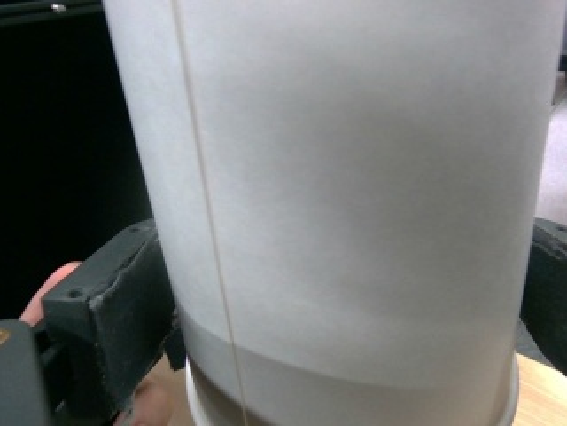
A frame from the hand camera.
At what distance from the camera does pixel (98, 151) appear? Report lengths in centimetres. 107.2 centimetres
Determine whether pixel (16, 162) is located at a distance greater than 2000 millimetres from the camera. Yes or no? No
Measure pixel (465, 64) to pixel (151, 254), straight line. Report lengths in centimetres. 6.6 centimetres
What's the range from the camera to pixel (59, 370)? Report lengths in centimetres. 6.6 centimetres
